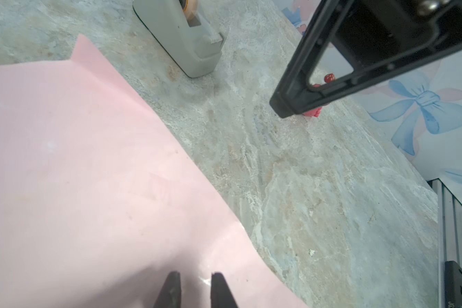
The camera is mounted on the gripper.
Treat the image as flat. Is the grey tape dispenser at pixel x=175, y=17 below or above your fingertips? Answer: above
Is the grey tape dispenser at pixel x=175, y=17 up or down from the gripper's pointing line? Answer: up
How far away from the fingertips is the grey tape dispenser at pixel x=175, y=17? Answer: approx. 24.4 cm
